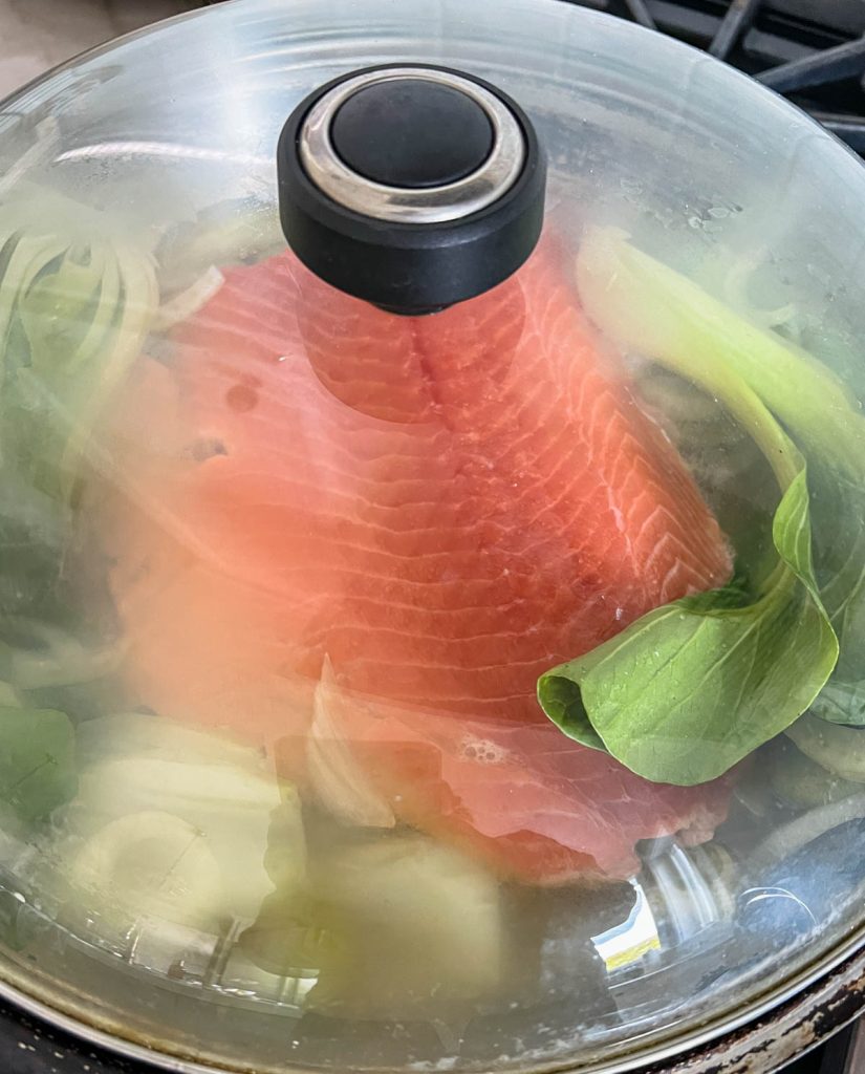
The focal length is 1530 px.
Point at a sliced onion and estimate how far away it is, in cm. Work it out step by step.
Pixel: (340, 763)
Edge pixels: (325, 658), (366, 827)
Size in the image = sqrt((366 - 325)**2 + (827 - 658)**2) = 174 px
Physical size ~ 4.5 cm
Depth = focal length * physical size / size in the image = 1530 * 4.5 / 174 = 39.6 cm
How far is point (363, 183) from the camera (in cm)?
33.7
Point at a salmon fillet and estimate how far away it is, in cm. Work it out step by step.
Pixel: (407, 545)
Edge pixels: (175, 344), (720, 816)
Size in the image = sqrt((720 - 175)**2 + (816 - 344)**2) = 721 px
Physical size ~ 19.1 cm
Depth = focal length * physical size / size in the image = 1530 * 19.1 / 721 = 40.5 cm
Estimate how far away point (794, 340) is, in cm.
45.8
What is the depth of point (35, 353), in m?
0.447
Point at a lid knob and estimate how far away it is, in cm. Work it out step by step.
Pixel: (410, 185)
Edge pixels: (279, 166), (541, 205)
Size in the image = sqrt((541 - 279)**2 + (205 - 166)**2) = 265 px
Physical size ~ 5.9 cm
Depth = focal length * physical size / size in the image = 1530 * 5.9 / 265 = 34.1 cm
